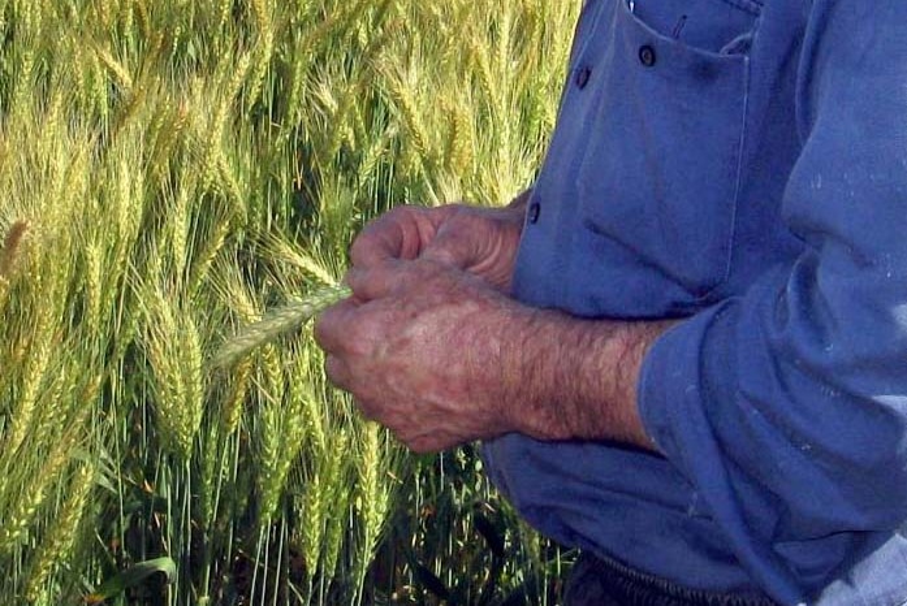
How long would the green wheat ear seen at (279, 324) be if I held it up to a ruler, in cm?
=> Maybe 11.0 cm.
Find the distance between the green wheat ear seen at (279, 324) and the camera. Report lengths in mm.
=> Close to 1776 mm.
